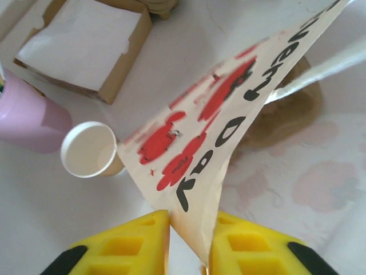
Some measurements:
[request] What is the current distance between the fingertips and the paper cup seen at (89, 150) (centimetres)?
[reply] 34.8
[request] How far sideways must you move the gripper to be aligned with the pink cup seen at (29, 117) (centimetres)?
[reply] left by 24.9
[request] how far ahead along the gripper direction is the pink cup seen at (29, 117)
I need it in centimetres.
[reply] 26.2
